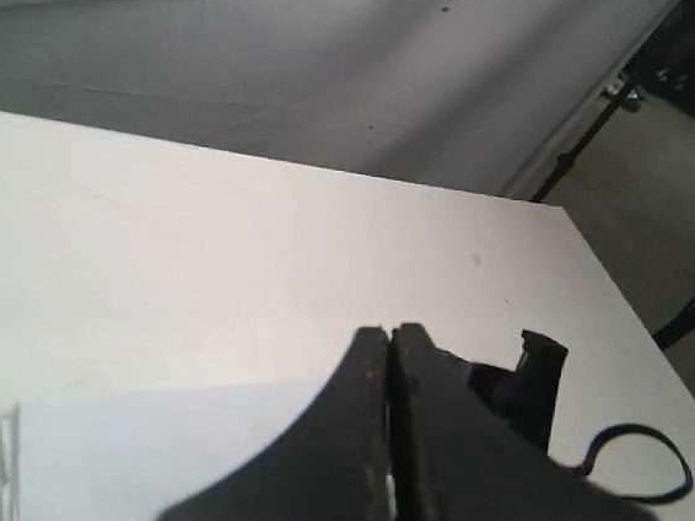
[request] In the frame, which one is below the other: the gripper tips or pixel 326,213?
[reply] the gripper tips
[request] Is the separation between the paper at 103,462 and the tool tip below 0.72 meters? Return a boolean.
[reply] true
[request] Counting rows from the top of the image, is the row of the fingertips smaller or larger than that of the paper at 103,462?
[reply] smaller
